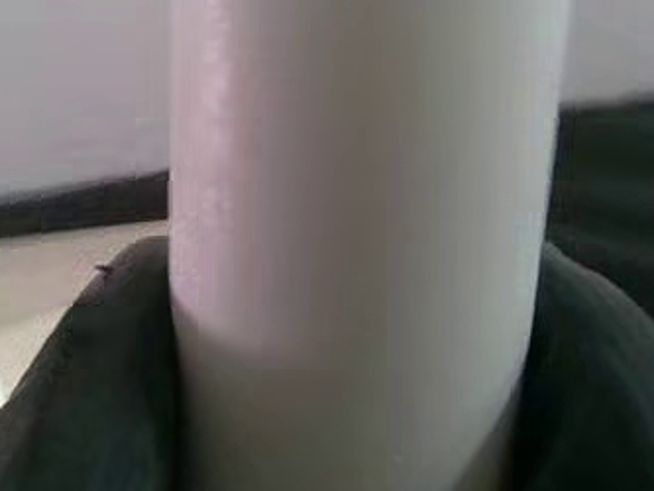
The image puts the point at (387, 256) at a depth of 6 cm.
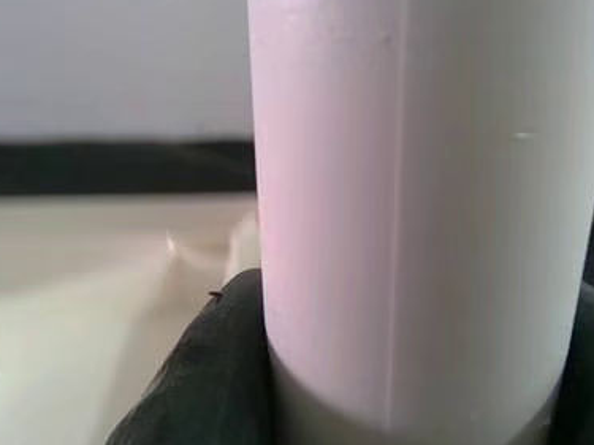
The image puts the point at (531, 439) at a depth of 6 cm.
